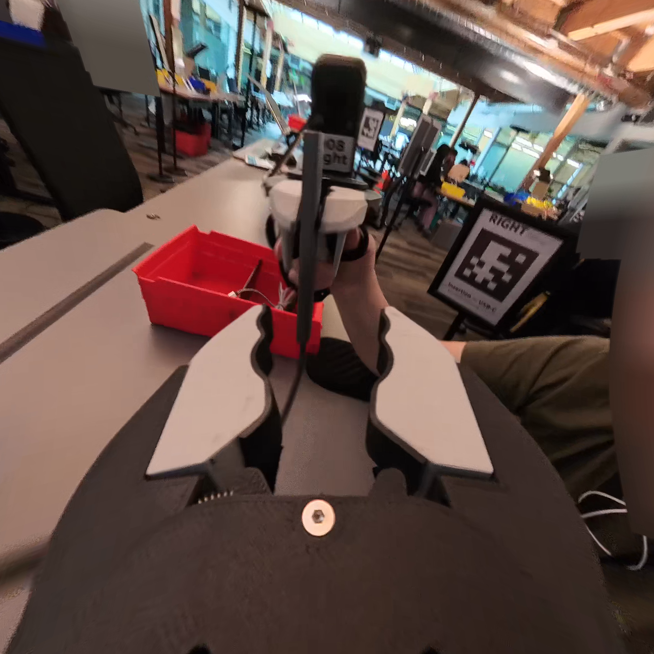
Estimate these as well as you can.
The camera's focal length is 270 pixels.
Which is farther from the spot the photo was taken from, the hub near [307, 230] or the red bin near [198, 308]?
the red bin

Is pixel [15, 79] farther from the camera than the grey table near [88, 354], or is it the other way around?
pixel [15, 79]

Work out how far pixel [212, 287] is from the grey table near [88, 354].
10.0 inches

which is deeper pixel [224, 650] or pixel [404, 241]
pixel [404, 241]

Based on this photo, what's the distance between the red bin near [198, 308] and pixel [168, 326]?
3.1 inches

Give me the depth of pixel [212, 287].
23.1 inches

